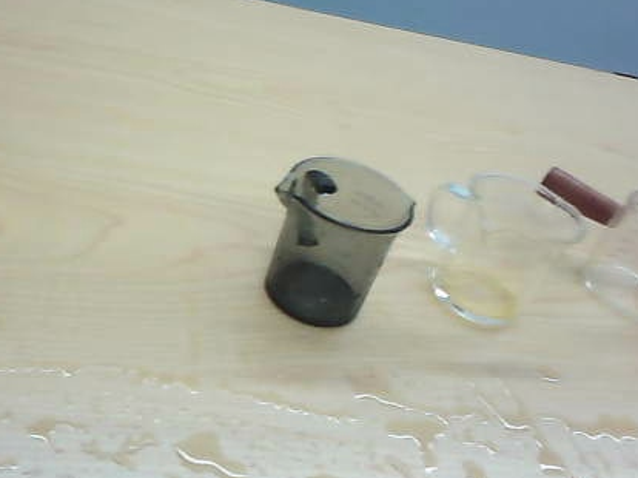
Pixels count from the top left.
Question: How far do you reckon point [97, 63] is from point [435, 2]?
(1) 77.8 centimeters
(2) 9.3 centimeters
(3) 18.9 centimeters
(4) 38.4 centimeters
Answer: 4

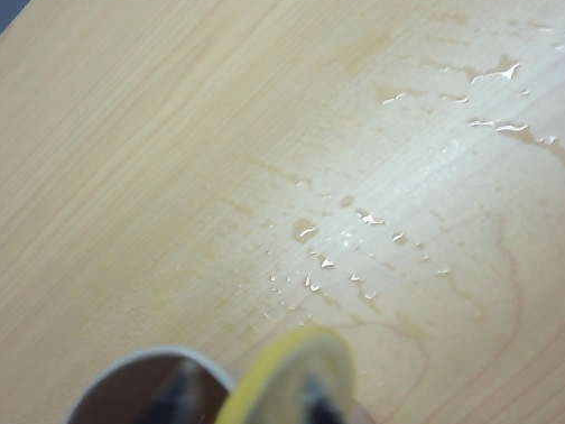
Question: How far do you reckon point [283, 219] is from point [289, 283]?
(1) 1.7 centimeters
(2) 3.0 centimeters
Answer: 2

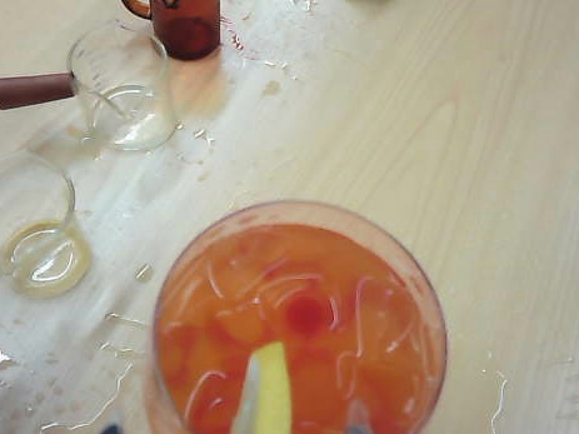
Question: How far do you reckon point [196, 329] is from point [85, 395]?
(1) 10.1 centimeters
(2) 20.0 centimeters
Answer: 2

